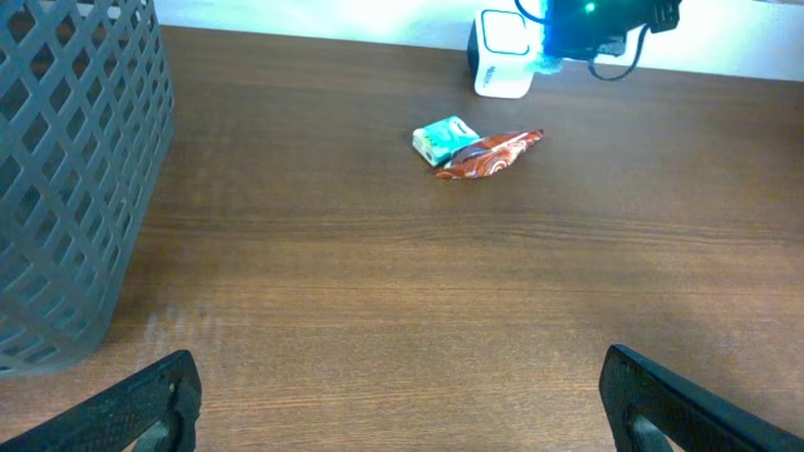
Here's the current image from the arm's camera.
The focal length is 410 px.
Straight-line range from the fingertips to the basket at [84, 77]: 315 mm.
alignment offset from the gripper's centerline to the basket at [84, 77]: 218 mm to the left, 43 mm up.
